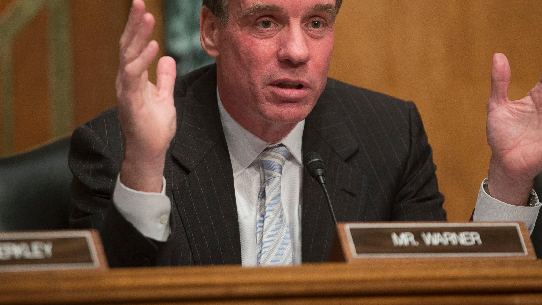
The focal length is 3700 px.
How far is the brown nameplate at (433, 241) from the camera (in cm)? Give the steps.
Edges: (333, 243), (530, 239)
True size parallel to the image plane ≈ 21.5 cm
Size in the image = √((530 - 333)² + (243 - 239)²) = 197 px
Distance from the camera = focal length · true size / size in the image = 3700 · 21.5 / 197 = 403.8 cm
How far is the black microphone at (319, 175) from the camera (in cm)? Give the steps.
Edges: (304, 156), (337, 222)
True size parallel to the image plane ≈ 8.4 cm
Size in the image = √((337 - 304)² + (222 - 156)²) = 74 px
Distance from the camera = focal length · true size / size in the image = 3700 · 8.4 / 74 = 420.0 cm
